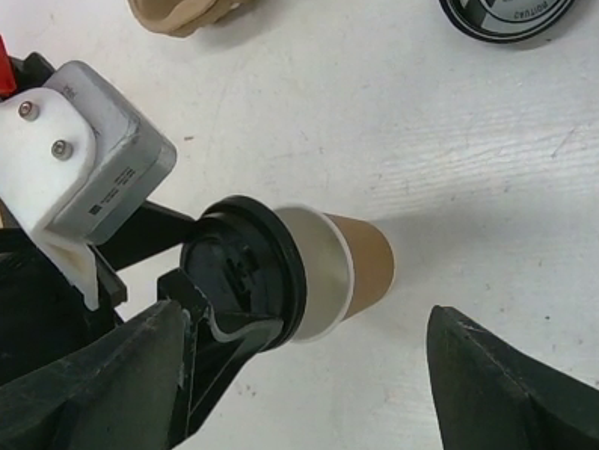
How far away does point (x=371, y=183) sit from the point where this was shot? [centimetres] 44.4 centimetres
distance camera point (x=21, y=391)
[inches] 3.5 inches
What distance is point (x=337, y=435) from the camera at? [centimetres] 46.5 centimetres
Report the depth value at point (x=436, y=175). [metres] 0.414 metres
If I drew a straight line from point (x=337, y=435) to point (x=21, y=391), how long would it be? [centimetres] 40.9 centimetres
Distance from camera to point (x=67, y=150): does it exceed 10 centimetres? yes
